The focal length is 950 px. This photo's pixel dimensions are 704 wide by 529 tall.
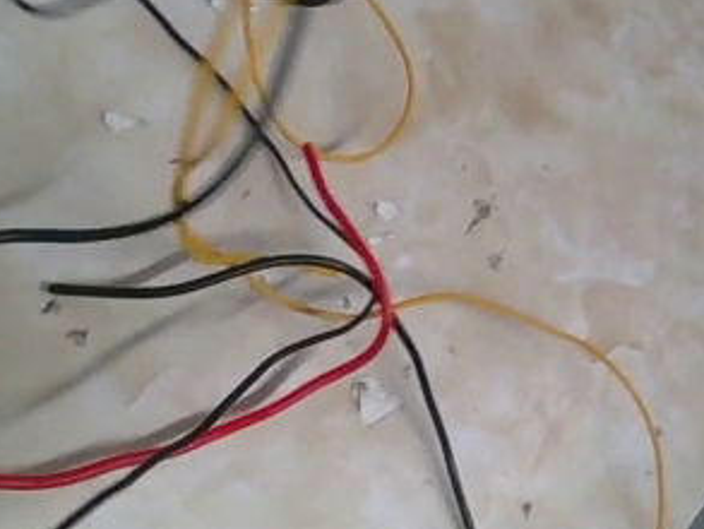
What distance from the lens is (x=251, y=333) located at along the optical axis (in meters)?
0.237

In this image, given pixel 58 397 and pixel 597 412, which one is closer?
pixel 58 397

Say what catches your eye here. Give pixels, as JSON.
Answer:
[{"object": "yellow wire", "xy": [661, 494]}]

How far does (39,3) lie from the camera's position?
23.0 centimetres

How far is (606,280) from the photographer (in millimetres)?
328

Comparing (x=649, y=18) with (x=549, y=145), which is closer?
(x=549, y=145)

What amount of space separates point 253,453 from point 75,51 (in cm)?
10.6

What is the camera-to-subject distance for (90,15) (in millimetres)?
237

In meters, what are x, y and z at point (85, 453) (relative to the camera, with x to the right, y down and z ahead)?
(-0.057, 0.040, 0.205)

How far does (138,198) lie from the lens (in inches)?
9.04

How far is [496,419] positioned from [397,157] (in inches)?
3.28

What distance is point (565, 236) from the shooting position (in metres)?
0.321

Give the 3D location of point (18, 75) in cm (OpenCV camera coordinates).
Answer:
(-7.7, -4.4, 22.1)

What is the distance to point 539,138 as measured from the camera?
1.079 ft

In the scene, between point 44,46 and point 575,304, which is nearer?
point 44,46

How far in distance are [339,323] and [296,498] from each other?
4.9cm

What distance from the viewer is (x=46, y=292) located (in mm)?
210
